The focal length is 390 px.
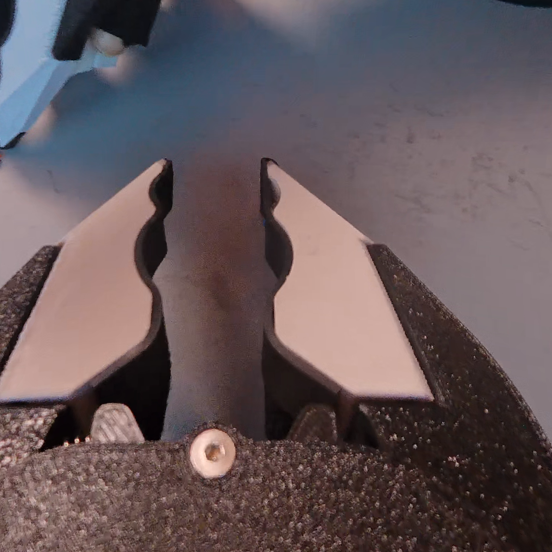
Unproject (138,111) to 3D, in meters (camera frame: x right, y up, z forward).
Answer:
(-0.072, 0.086, 0.182)

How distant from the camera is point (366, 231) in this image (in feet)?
0.617

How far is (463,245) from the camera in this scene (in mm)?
194

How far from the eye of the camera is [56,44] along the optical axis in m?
0.122

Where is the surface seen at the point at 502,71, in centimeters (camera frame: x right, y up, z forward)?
(12.7, 11.9, 22.3)

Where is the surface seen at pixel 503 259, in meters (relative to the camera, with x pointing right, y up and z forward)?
(0.102, 0.011, 0.196)

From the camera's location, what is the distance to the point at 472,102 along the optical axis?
0.215m

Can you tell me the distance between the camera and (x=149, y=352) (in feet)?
0.235

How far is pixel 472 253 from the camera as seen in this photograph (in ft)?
0.636

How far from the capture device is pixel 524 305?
0.192m

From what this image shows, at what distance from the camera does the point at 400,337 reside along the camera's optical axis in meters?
0.080

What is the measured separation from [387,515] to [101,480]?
0.035 m

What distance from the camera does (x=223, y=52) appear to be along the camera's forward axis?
0.650 feet

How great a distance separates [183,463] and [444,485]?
0.116 feet
